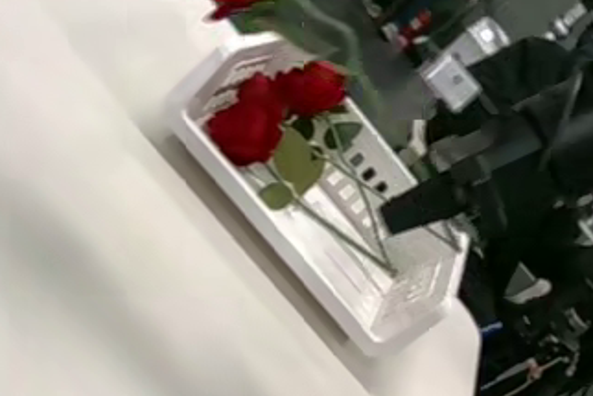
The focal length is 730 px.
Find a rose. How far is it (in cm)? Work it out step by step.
Pixel: (255, 126)
Endpoints: (233, 103), (276, 146)
Apparent span = sqrt((276 - 233)^2 + (146 - 103)^2) = 61 px
Real span ≈ 6.7 cm
Distance from the camera = focal length * real span / apparent span = 730 * 6.7 / 61 = 80.2 cm
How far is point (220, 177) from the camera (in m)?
0.752
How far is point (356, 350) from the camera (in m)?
0.823
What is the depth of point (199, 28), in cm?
100.8
